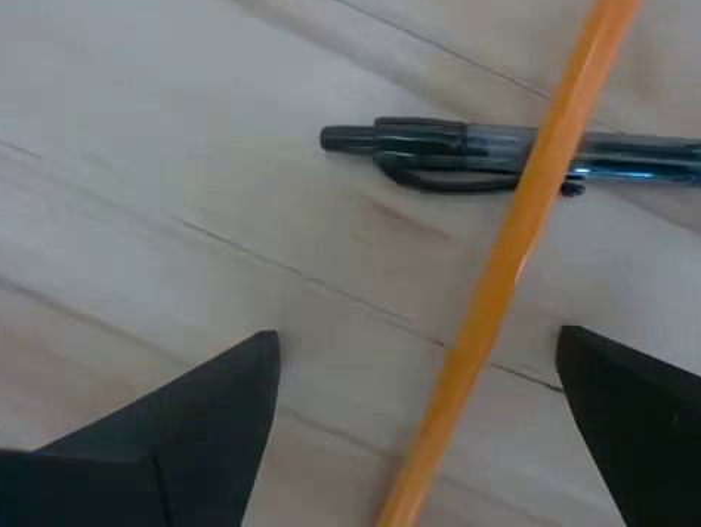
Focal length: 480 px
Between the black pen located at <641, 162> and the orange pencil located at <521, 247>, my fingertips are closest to the orange pencil.
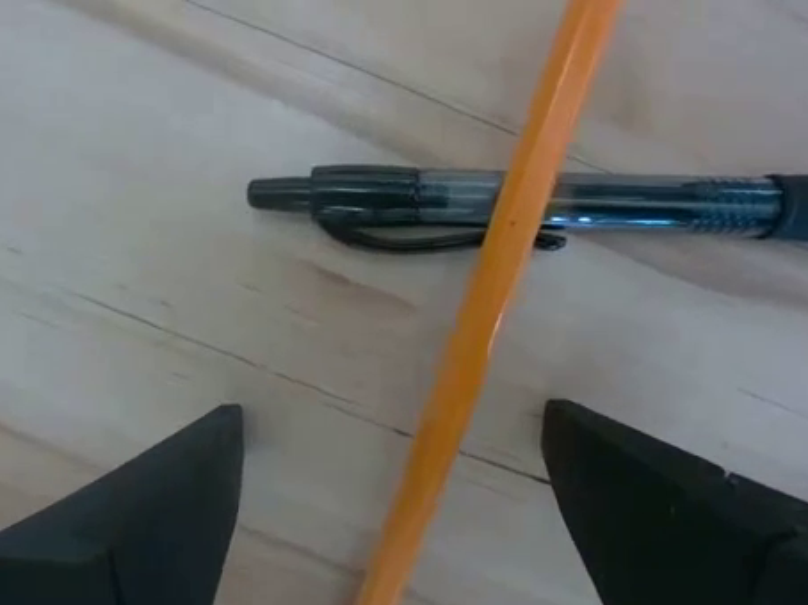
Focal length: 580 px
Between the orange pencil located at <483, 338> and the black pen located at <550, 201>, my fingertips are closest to the orange pencil.
